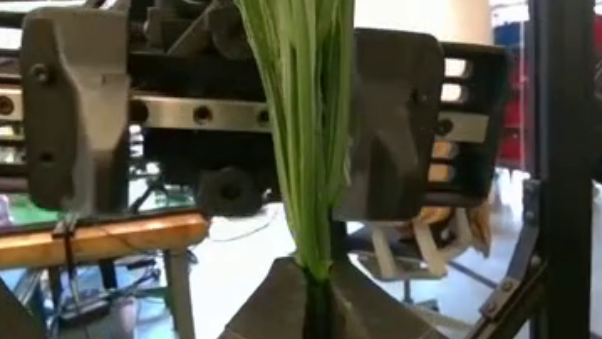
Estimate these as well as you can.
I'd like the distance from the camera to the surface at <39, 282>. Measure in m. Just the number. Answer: 2.39
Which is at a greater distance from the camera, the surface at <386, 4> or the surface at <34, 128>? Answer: surface at <386, 4>
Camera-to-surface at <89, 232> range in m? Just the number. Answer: 1.54
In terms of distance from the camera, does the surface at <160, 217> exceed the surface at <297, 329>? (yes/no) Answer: Yes.
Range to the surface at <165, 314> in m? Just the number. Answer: 2.48
